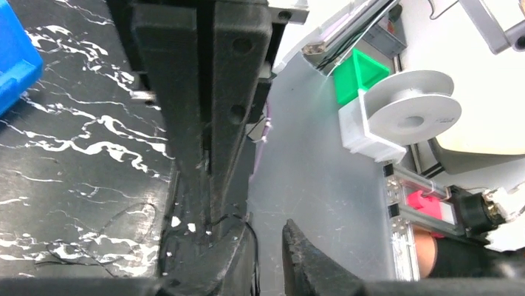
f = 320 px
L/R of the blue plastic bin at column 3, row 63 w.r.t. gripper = left
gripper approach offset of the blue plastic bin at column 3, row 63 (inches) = 10.3
